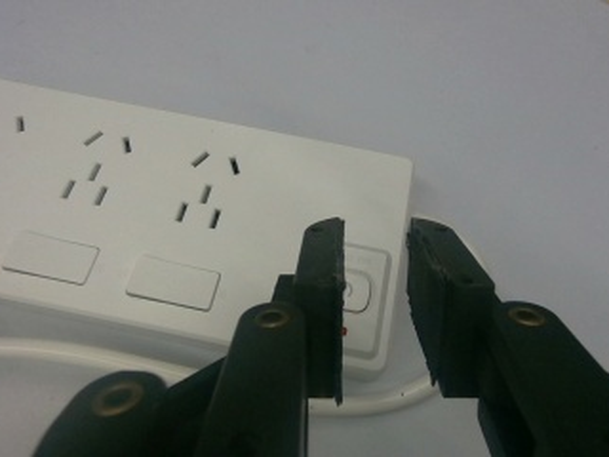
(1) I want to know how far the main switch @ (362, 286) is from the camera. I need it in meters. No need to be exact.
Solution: 0.14
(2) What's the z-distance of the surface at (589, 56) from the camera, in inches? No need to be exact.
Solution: 9
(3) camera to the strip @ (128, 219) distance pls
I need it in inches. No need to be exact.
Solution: 6
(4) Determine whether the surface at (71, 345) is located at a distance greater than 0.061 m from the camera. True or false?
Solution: true
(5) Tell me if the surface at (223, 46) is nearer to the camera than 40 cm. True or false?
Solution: true
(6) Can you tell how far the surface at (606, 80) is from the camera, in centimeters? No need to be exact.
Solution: 21
